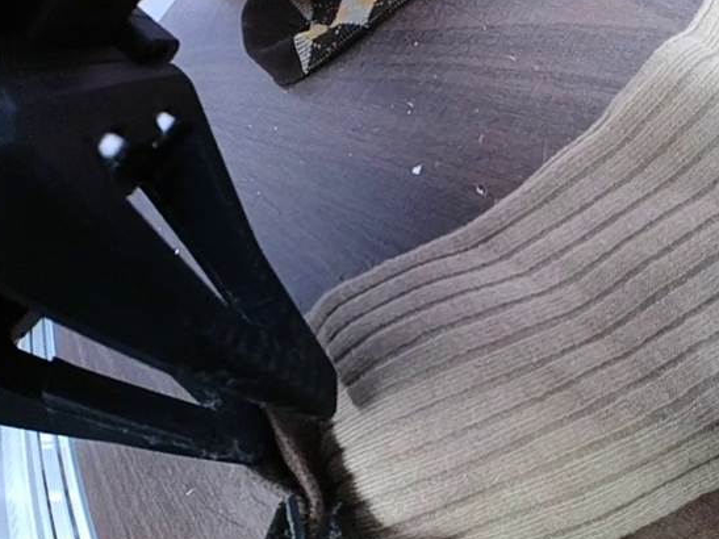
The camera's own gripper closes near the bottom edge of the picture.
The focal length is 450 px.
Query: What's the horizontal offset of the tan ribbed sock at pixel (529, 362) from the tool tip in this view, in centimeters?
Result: right by 4.0
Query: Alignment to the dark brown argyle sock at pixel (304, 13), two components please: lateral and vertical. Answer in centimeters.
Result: left by 0.3, up by 13.0
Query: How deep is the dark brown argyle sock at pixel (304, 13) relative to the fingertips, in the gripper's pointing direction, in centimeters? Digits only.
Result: 17.0
